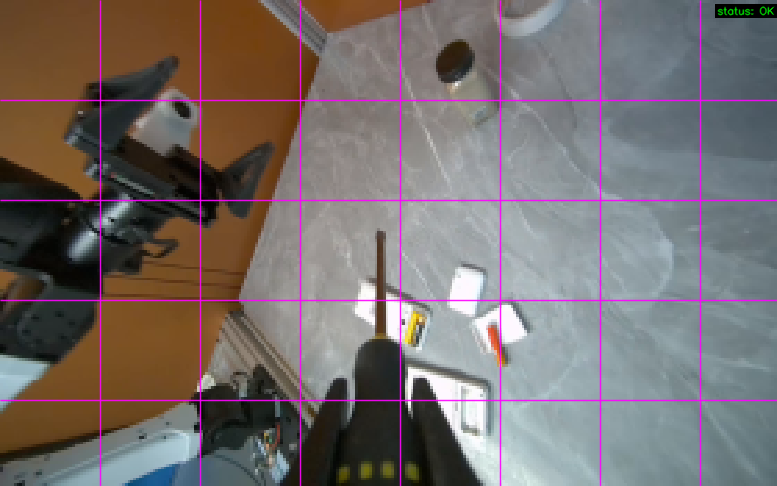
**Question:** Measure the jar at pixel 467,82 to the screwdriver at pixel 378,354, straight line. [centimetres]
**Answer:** Estimated: 33.2 cm.

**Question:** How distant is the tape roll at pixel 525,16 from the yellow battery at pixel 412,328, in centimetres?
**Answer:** About 42.3 cm apart.

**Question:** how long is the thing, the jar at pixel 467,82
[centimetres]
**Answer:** About 10.7 cm.

